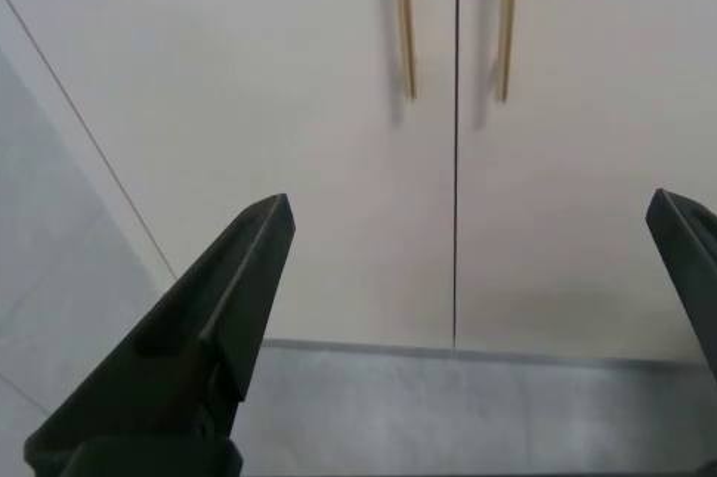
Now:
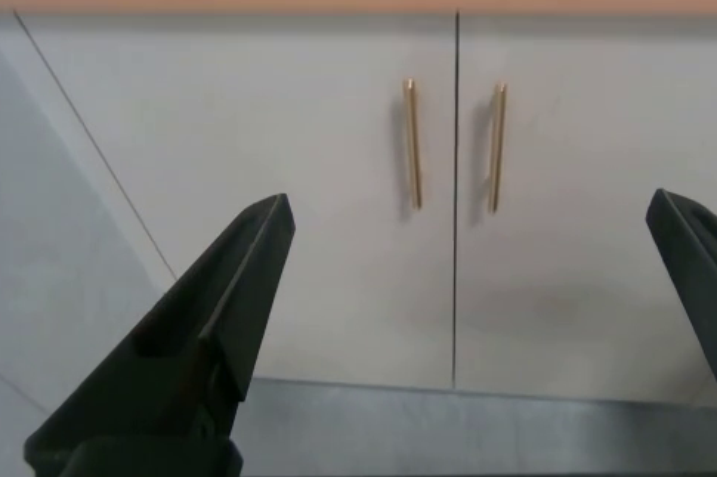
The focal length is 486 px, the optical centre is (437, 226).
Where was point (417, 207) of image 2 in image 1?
[411, 98]
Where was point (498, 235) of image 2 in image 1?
[507, 141]
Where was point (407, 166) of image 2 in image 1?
[398, 46]
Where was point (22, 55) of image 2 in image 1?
out of view
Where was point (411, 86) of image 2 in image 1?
out of view
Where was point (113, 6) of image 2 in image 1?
out of view
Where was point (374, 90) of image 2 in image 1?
out of view
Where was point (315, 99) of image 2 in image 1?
out of view
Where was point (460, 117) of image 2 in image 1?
out of view
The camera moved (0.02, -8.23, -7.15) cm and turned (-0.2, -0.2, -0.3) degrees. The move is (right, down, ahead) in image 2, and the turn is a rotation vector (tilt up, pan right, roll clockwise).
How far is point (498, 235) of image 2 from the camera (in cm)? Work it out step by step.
In image 1: (507, 141)
Lens distortion: small
With the camera's turn undone = (507, 141) rotated by (0.2, 0.2, 0.3) degrees = (509, 140)
Parallax in y = 140 - 235 = -95 px
Pixels from centre = 140 - 226 = -86 px
Depth = (focal length · move down - pixels from centre · move ahead) / parallax = (486 · (-8.23) - (-86) · (-7.15)) / (-95) = (-3999.78 - 614.9) / (-95) = -4614.68 / (-95) = 48.6 cm
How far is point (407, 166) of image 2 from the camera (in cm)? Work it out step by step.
In image 1: (398, 46)
Lens distortion: small
With the camera's turn undone = (398, 46) rotated by (0.2, 0.2, 0.3) degrees = (401, 44)
Parallax in y = 44 - 166 = -122 px
Pixels from centre = 44 - 226 = -182 px
Depth = (focal length · move down - pixels from centre · move ahead) / parallax = (486 · (-8.23) - (-182) · (-7.15)) / (-122) = (-3999.78 - 1301.3) / (-122) = -5301.08 / (-122) = 43.5 cm
